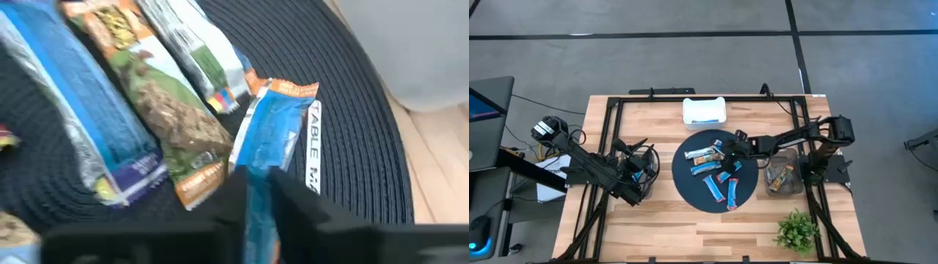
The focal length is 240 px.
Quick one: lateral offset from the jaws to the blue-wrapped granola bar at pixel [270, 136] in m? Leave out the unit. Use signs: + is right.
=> +0.006
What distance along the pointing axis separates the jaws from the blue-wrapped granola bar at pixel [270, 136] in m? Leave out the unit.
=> 0.009
